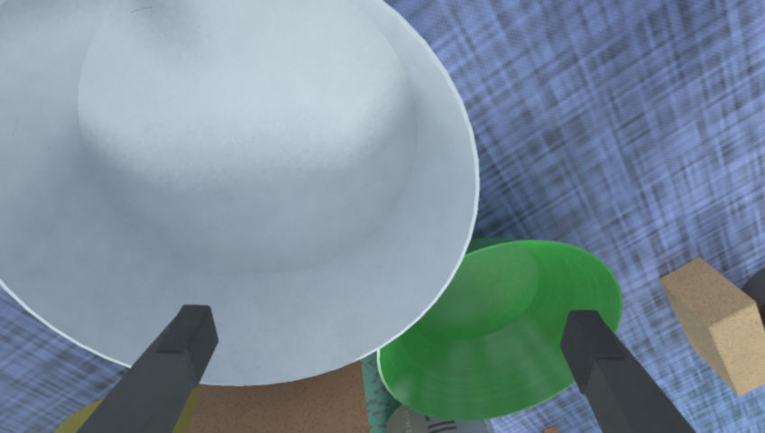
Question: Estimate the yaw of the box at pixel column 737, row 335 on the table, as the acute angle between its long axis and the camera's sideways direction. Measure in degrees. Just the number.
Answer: 53

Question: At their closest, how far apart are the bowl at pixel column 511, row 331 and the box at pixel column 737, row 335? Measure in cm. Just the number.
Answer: 5.2

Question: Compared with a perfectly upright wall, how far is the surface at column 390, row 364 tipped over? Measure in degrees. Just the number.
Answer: 33

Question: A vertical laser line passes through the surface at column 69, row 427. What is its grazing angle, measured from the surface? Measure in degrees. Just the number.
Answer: 3

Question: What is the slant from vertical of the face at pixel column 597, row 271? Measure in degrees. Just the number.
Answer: 33

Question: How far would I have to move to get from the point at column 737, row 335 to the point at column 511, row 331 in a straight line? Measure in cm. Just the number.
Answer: 11.1

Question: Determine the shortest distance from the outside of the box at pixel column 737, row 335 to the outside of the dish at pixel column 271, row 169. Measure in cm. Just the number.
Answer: 15.8

